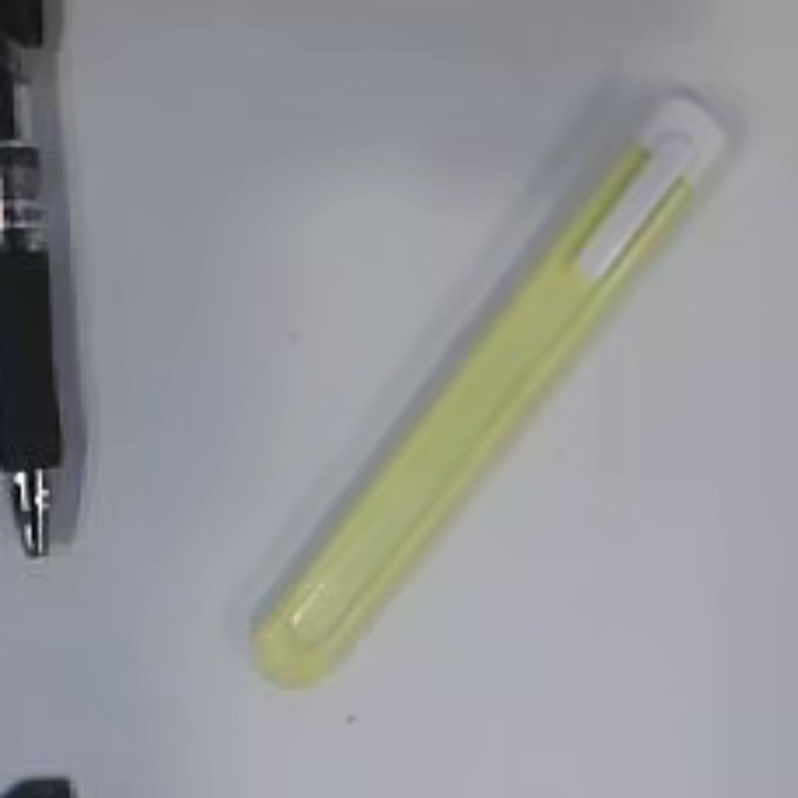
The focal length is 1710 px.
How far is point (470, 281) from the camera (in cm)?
31.4
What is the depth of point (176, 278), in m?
0.31
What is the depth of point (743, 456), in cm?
31.9
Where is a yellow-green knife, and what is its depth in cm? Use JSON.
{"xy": [491, 386], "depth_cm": 30.8}
